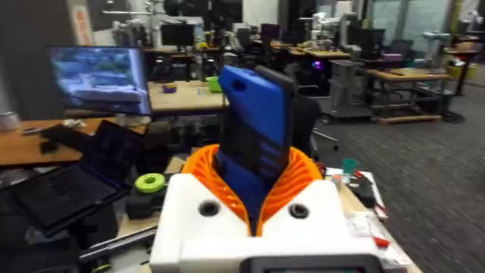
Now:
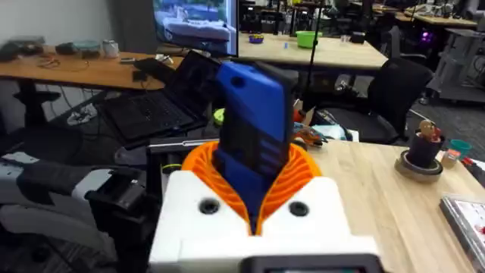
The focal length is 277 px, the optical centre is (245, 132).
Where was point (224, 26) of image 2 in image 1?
[134, 89]
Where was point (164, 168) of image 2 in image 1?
[95, 271]
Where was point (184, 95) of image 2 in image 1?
[102, 166]
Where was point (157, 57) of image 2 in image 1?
[66, 123]
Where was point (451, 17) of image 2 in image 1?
[331, 50]
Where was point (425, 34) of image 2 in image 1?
[317, 63]
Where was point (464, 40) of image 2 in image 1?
[344, 68]
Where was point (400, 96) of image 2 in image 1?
[301, 126]
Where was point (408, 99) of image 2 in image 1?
[308, 128]
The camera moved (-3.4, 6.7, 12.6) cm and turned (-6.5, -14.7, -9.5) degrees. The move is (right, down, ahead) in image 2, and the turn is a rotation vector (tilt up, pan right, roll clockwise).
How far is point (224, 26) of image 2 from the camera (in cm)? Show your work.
In image 1: (134, 89)
Lens distortion: small
With the camera's turn undone = (134, 89) rotated by (6.5, 14.7, 9.5) degrees = (219, 48)
Parallax in y = 48 - 26 = 22 px
Pixels from centre = 48 - 132 = -84 px
Depth = (focal length × move down - pixels from centre × move ahead) / parallax = (277 × 6.7 - (-84) × 12.6) / 22 = (1855.9 - (-1058.4)) / 22 = 2914.3 / 22 = 132.5 cm
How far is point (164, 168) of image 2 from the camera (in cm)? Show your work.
In image 1: (95, 271)
Lens distortion: small
With the camera's turn undone = (95, 271) rotated by (6.5, 14.7, 9.5) degrees = (166, 205)
Parallax in y = 205 - 168 = 37 px
Pixels from centre = 205 - 132 = 73 px
Depth = (focal length × move down - pixels from centre × move ahead) / parallax = (277 × 6.7 - 73 × 12.6) / 37 = (1855.9 - 919.8) / 37 = 936.1 / 37 = 25.3 cm
